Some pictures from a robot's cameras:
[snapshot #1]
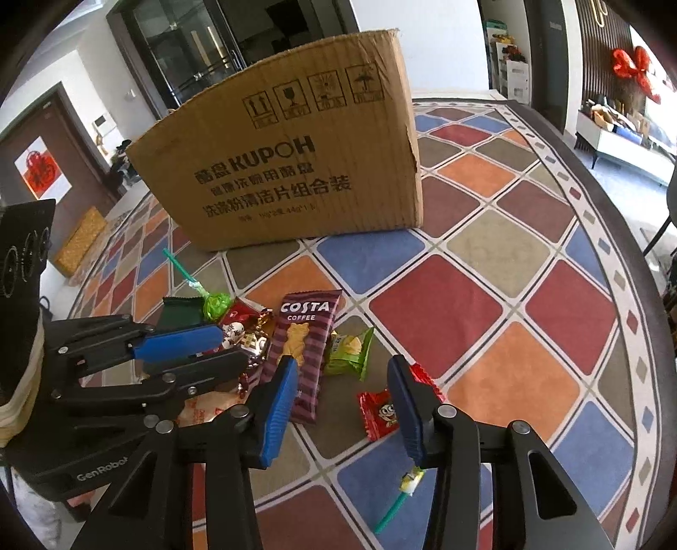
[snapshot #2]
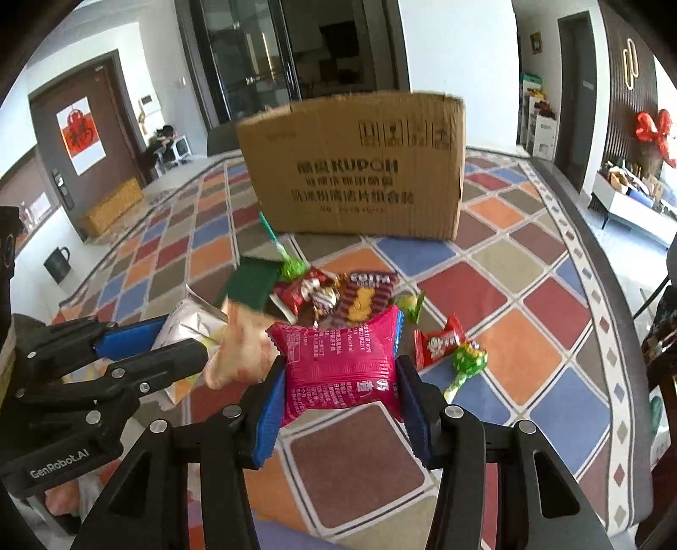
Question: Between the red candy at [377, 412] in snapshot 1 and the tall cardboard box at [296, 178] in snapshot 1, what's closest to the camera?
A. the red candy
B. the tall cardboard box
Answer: A. the red candy

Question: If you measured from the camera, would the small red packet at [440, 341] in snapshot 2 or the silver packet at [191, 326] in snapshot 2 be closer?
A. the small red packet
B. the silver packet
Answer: B. the silver packet

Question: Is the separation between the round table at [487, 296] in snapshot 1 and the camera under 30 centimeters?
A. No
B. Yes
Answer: B. Yes

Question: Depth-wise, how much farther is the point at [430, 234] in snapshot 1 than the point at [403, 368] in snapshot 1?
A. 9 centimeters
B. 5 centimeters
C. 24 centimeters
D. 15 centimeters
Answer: A. 9 centimeters

